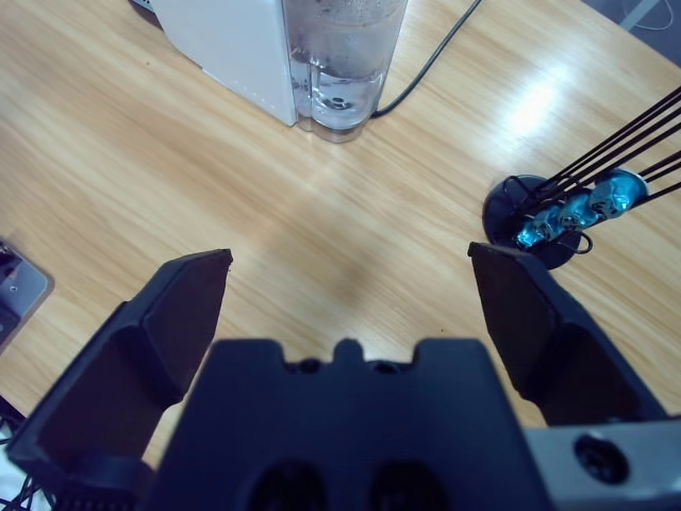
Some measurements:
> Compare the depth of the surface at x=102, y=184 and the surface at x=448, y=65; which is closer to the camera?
Pretty sure it's the surface at x=102, y=184.
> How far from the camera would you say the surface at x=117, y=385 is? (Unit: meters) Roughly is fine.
It's roughly 0.07 m from the lens.
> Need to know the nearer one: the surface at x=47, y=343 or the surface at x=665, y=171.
The surface at x=665, y=171 is closest.
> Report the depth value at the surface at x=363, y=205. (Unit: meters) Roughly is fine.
Roughly 0.35 m from the viewpoint.
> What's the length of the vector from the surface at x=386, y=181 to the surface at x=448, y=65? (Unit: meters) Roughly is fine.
Roughly 0.18 m in a straight line.
